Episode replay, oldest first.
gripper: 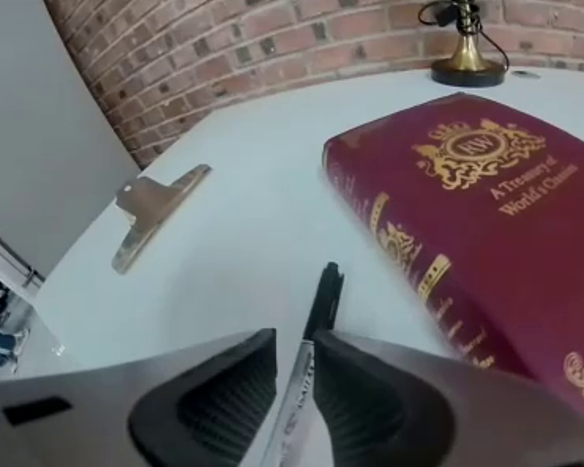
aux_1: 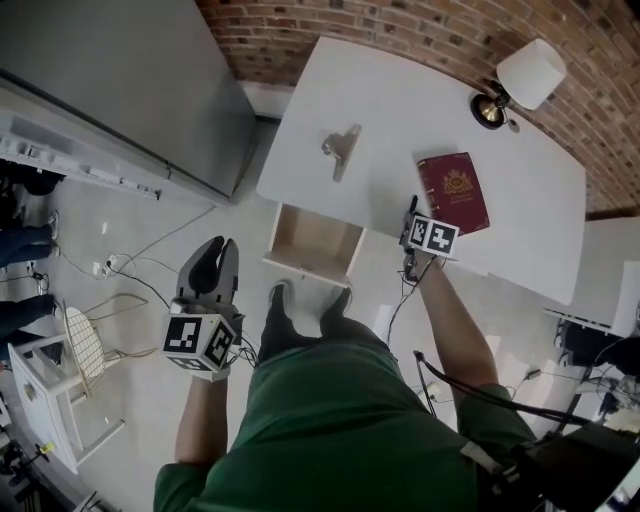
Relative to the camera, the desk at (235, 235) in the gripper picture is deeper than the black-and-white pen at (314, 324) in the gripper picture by 8 cm.
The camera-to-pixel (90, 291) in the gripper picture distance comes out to 22 cm.
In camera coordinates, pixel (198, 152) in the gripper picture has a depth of 39 cm.
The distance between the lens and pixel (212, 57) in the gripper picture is 48 cm.
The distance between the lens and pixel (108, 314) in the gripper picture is 19 cm.
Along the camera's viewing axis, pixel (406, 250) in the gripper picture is 11 cm out.
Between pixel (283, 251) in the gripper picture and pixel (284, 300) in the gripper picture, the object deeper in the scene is pixel (283, 251) in the gripper picture.
